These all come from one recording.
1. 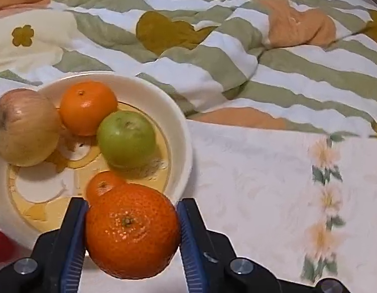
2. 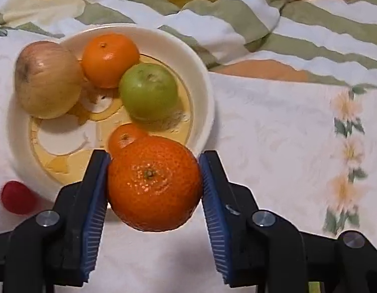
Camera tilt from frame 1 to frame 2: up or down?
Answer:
down
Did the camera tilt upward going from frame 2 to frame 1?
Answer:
yes
